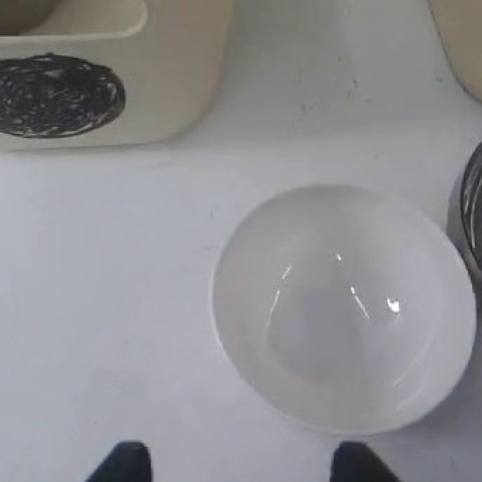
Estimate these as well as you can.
The small white bowl less wide than 2 inches? No
Along the viewing direction, how far away is the small white bowl (inches)? No need to be exact. ~13 inches
